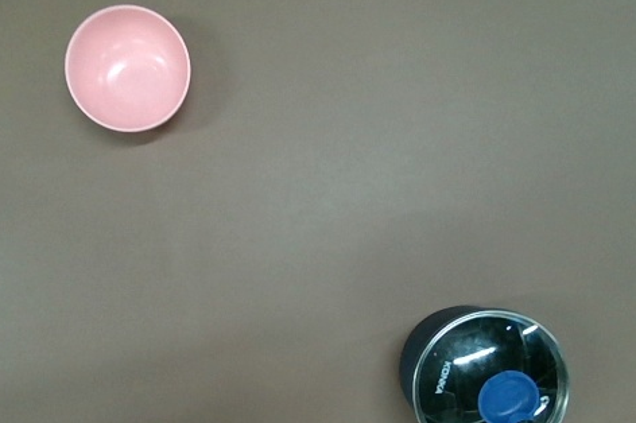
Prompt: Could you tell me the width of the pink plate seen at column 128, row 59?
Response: 0.135 m

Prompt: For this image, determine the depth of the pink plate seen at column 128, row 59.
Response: 0.594 m

